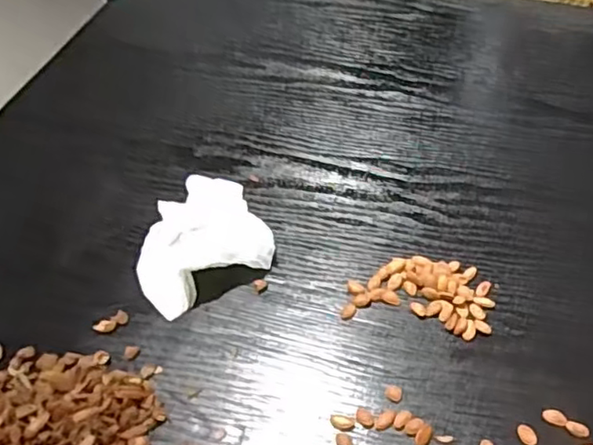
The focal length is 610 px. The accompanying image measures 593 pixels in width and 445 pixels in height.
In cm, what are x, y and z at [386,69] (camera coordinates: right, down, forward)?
(9.1, -15.3, 61.7)

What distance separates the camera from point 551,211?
474 millimetres

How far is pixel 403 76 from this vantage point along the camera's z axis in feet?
1.998

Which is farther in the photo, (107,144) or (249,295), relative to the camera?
(107,144)

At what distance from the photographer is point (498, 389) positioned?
379mm

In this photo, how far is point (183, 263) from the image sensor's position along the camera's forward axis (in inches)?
17.35

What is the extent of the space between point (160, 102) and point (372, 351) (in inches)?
12.01

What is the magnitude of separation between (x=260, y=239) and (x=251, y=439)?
14.5cm

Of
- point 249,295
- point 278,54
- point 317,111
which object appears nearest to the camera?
point 249,295

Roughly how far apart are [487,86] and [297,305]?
31.0cm

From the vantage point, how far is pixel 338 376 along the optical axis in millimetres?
397

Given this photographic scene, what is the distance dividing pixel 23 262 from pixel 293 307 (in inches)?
7.39

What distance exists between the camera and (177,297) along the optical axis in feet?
1.441

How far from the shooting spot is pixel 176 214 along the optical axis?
48.3 centimetres

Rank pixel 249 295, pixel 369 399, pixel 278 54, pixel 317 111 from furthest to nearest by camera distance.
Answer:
pixel 278 54
pixel 317 111
pixel 249 295
pixel 369 399

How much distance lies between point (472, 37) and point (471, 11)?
48mm

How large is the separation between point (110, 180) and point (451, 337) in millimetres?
293

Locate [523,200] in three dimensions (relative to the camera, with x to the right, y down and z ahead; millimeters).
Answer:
(187, -19, 486)

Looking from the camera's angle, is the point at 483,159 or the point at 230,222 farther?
the point at 483,159

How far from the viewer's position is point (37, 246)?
1.561 ft

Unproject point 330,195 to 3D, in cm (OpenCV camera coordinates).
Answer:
(2.9, -2.2, 50.6)

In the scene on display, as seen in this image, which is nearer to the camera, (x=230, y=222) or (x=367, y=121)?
(x=230, y=222)

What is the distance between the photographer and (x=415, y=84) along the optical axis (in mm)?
602
